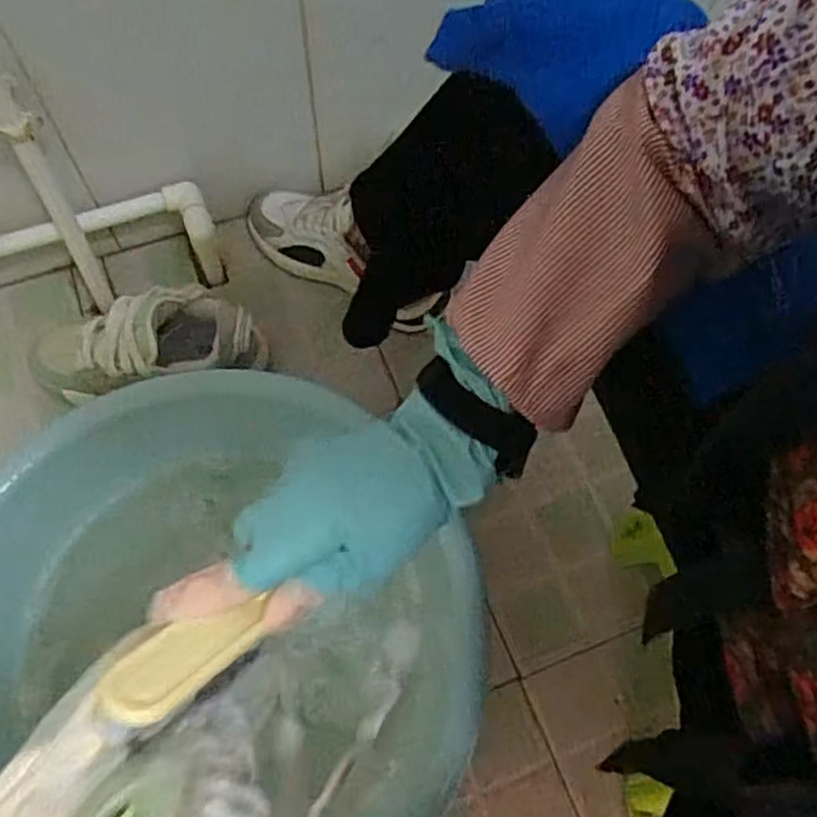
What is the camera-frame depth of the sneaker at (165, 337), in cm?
76.0
